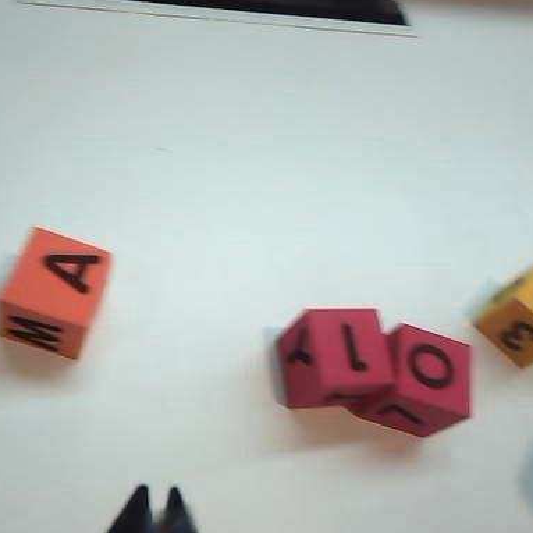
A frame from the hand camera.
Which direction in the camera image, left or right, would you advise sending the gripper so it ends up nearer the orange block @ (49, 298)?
left
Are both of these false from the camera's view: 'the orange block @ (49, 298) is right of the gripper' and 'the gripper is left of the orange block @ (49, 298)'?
yes
